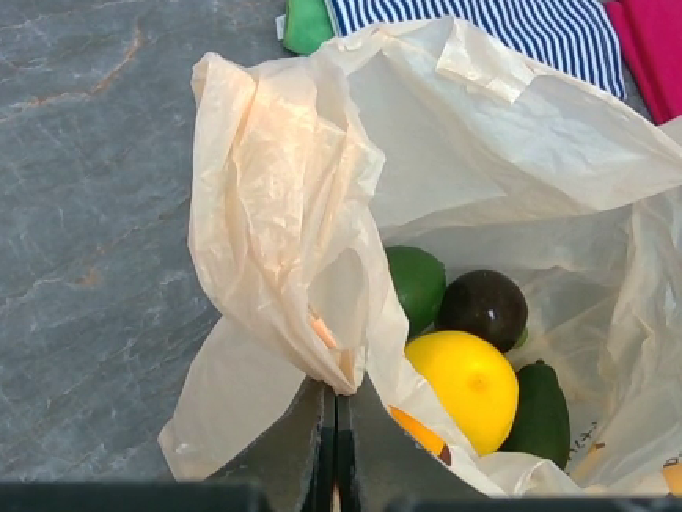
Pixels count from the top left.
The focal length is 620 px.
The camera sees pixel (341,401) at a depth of 11.8 cm.
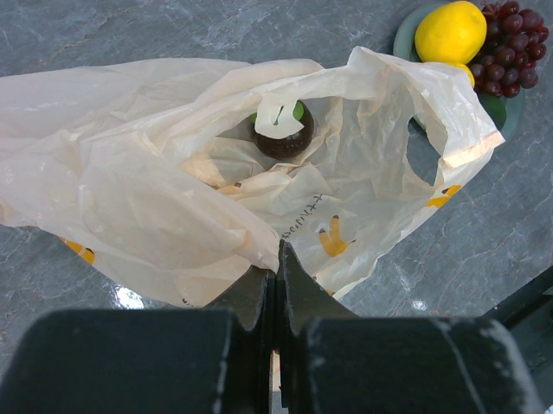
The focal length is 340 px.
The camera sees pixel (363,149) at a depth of 30.9 cm.
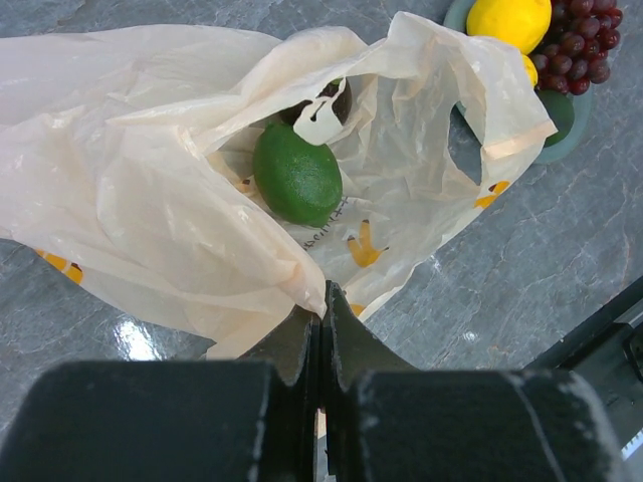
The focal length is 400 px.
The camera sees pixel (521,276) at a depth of 43.8 cm.
